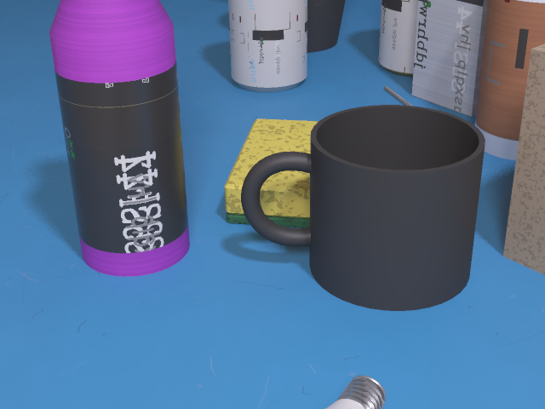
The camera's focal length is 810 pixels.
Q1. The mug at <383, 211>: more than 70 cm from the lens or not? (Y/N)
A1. N

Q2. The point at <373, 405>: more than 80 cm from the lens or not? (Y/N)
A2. N

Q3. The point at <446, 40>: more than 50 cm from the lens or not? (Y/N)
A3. Y

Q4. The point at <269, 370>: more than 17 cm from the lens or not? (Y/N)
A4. Y

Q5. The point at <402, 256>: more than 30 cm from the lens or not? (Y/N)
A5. Y

